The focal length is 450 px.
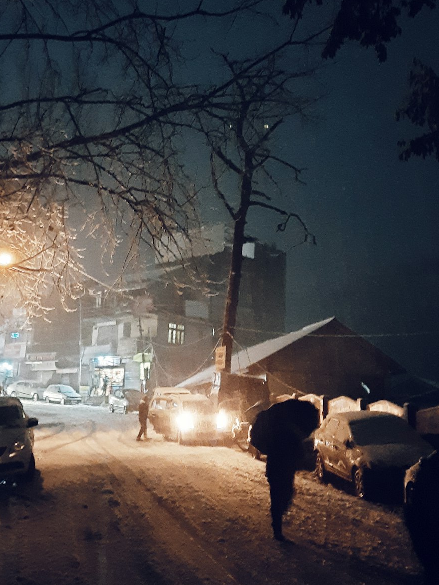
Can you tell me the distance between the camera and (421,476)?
15.7 ft

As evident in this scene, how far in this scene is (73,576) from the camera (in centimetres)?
499

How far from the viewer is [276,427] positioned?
6.76 meters

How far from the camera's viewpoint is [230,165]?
9918 millimetres

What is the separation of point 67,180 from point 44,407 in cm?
3253

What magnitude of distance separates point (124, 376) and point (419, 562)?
42.4 m

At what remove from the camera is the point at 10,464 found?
944 cm

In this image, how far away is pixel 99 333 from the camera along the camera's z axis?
1982 inches

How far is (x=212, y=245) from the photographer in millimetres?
50502

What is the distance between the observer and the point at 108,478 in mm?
10528

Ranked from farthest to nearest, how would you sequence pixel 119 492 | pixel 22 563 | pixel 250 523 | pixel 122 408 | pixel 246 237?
pixel 122 408, pixel 246 237, pixel 119 492, pixel 250 523, pixel 22 563

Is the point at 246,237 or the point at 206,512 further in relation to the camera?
the point at 246,237

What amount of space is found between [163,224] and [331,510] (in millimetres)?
6112

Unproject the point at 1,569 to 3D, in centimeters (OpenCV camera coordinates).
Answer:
(-243, 309, 515)

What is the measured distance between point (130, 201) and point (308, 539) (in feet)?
19.9

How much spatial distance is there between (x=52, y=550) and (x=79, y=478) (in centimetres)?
495

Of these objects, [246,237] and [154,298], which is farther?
[154,298]

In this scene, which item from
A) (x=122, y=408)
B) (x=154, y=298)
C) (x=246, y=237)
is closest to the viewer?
(x=246, y=237)

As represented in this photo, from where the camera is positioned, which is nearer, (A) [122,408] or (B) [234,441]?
(B) [234,441]

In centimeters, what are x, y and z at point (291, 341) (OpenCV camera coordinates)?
(462, 314, 2884)

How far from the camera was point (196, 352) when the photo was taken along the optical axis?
48.2 meters

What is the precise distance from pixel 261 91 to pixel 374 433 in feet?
25.8

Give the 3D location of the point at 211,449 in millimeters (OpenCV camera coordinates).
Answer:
(-294, 5588, 16303)
